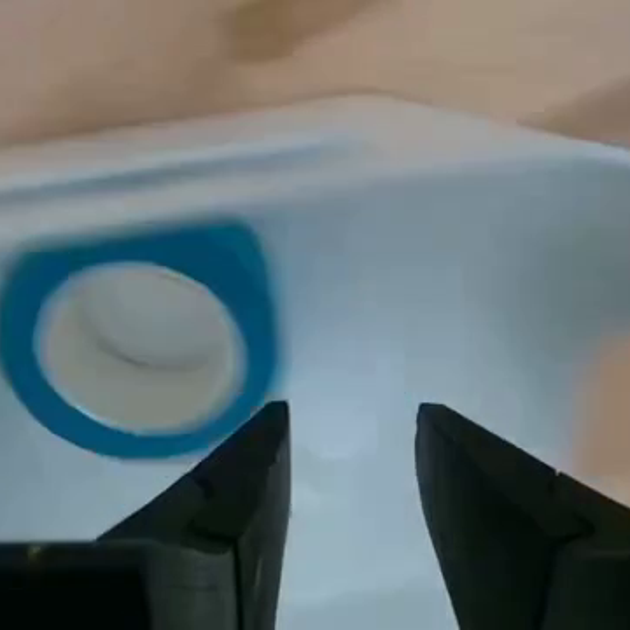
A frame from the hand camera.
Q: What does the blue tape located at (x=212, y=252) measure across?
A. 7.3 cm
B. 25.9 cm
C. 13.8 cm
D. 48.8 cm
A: A
